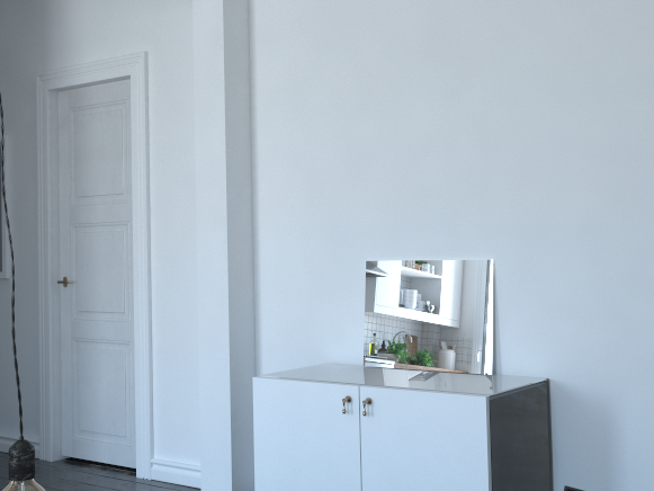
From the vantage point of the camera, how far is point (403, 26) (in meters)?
4.67

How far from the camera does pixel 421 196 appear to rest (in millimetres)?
4625

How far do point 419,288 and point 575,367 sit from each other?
82 cm

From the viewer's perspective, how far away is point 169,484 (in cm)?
564

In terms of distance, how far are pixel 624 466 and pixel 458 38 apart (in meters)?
1.98

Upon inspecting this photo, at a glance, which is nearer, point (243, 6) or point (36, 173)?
point (243, 6)

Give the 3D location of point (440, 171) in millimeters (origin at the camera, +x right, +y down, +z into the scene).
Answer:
(525, -341, 4559)

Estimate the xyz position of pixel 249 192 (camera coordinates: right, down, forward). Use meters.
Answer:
(-0.41, -0.29, 5.26)

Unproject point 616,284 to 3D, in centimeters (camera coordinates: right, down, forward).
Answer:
(118, 16, 405)

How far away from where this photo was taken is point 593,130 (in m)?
4.09

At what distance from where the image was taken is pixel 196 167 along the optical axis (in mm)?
5258

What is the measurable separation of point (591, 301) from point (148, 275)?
2693 mm

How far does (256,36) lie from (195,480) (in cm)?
245

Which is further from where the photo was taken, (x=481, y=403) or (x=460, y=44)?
(x=460, y=44)

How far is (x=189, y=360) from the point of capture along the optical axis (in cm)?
559

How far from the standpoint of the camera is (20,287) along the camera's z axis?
21.5 feet

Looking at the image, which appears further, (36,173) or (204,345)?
(36,173)

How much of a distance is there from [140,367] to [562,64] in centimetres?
303

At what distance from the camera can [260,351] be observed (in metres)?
5.26

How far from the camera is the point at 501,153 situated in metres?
4.36

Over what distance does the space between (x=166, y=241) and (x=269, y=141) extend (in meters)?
0.95

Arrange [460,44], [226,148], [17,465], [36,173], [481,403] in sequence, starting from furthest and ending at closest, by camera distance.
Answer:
[36,173] > [226,148] > [460,44] > [481,403] > [17,465]

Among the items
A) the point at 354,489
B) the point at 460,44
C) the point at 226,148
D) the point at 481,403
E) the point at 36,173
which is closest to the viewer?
the point at 481,403
